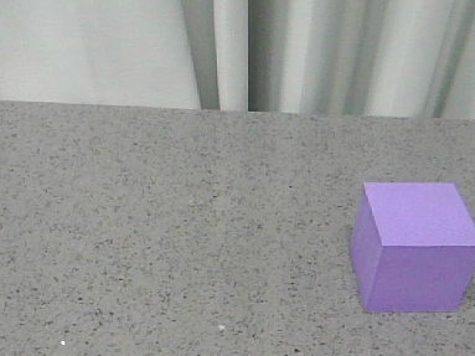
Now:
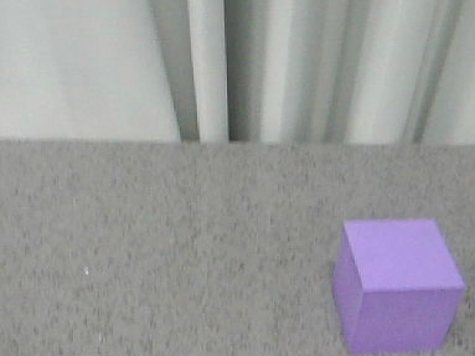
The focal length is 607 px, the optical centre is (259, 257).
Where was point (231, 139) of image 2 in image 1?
[250, 109]
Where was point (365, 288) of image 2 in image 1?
[383, 244]
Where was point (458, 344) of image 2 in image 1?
[474, 306]
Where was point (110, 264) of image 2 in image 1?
[130, 221]
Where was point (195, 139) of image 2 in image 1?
[215, 108]
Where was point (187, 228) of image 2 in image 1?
[206, 190]
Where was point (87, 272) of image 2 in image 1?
[107, 227]
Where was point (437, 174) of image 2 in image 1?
[456, 147]
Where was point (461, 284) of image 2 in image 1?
out of view
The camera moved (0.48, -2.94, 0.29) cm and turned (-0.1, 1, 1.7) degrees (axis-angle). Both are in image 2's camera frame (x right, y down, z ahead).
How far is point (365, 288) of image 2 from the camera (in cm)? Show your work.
Same point in image 1: (383, 244)
Lens distortion: small
Without the rotation = (383, 244) rotated by (0.1, -1, -1.7) degrees = (372, 239)
Disparity in y = 239 − 288 = -49 px
Pixels from centre = 239 − 257 = -18 px
Depth = (focal length × move down − pixels from centre × move ahead) ÷ disparity = (607 × (-2.94) − (-18) × 0.29) ÷ (-49) = (-1784.58 − (-5.22)) ÷ (-49) = -1779.36 ÷ (-49) = 36.3 cm
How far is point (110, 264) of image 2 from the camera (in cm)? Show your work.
Same point in image 1: (130, 221)
Lens distortion: small
Without the rotation = (130, 221) rotated by (0.1, -1, -1.7) degrees = (118, 224)
Disparity in y = 224 − 264 = -40 px
Pixels from centre = 224 − 257 = -33 px
Depth = (focal length × move down − pixels from centre × move ahead) ÷ disparity = (607 × (-2.94) − (-33) × 0.29) ÷ (-40) = (-1784.58 − (-9.57)) ÷ (-40) = -1775.01 ÷ (-40) = 44.4 cm
